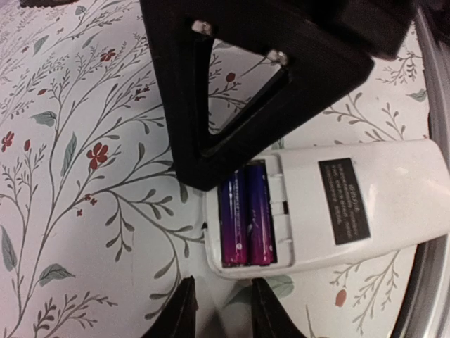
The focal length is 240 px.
Prompt: Looking at this picture, how long is the battery near (232, 193)?
1. 1.4 inches 2. 2.7 inches
Response: 1.

Prompt: How wide is the battery near (232, 193), so I know how far to open the claw?
1. 3.9 inches 2. 0.4 inches 3. 0.9 inches 4. 1.8 inches
Response: 2.

Prompt: Could you estimate how far the small black label is from the camera?
1. 3.5 inches 2. 0.6 inches 3. 1.9 inches 4. 1.0 inches
Response: 1.

Prompt: Estimate depth: the battery near (232, 193).
1. 7.5 inches 2. 3.8 inches
Response: 2.

